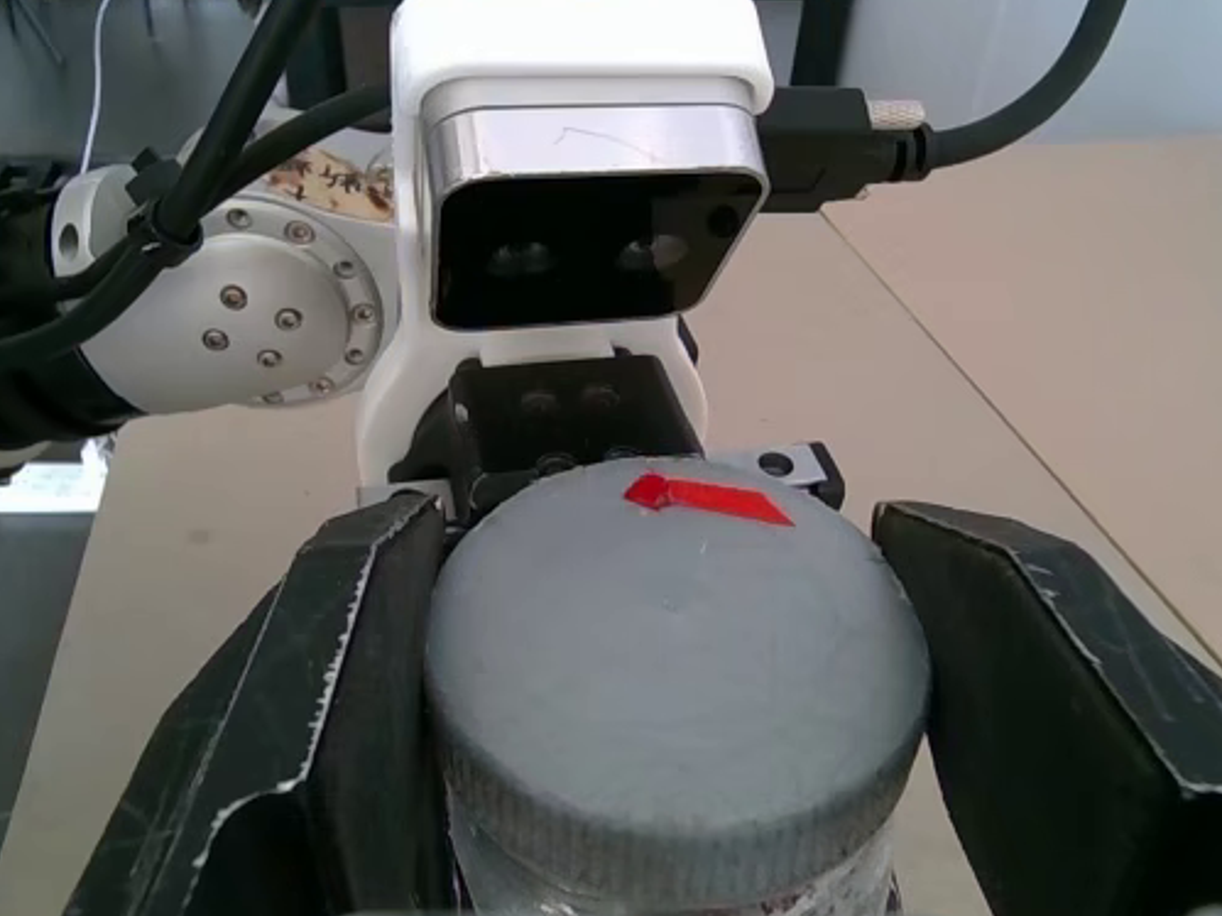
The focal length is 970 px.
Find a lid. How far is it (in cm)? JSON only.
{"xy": [674, 660], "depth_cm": 8.4}
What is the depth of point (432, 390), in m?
0.16
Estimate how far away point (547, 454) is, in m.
0.15
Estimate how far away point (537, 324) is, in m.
0.15
